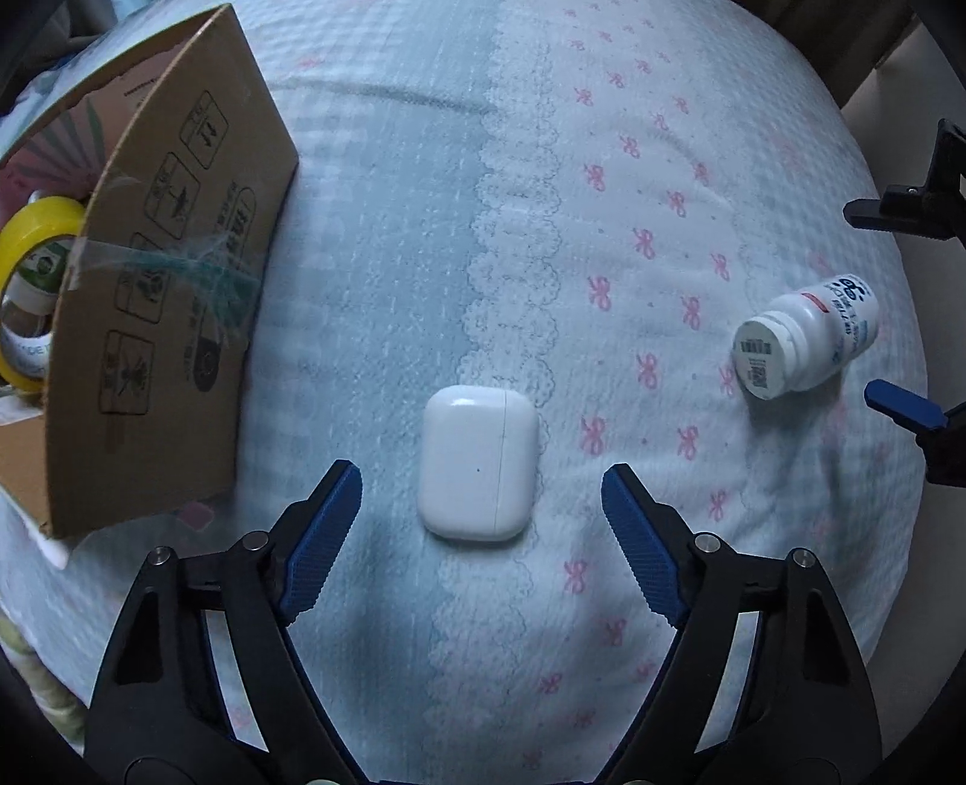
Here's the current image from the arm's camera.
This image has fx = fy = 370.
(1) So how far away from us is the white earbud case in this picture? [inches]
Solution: 4.9
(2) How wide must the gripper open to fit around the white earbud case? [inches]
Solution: 1.6
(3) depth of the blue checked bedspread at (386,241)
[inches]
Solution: 5.7
